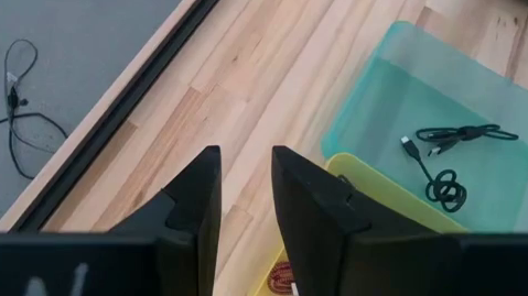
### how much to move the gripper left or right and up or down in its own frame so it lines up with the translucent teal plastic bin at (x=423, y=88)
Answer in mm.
right: 261; down: 87

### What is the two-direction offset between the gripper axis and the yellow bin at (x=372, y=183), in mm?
right: 149; down: 148

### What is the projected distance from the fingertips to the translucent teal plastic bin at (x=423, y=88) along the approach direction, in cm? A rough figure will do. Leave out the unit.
35

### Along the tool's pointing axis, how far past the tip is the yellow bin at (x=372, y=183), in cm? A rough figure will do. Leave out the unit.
22

